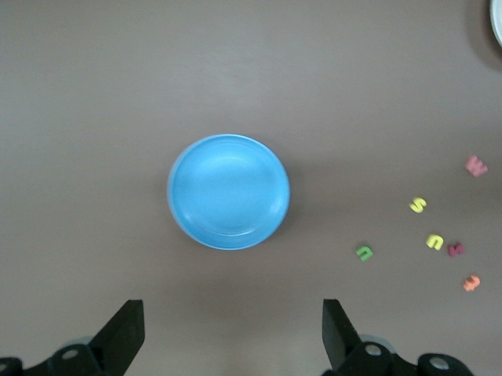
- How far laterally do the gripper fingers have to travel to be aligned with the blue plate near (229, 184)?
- 31 millimeters left.
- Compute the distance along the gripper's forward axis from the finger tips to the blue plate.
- 358 millimeters.
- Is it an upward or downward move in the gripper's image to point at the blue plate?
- Up.
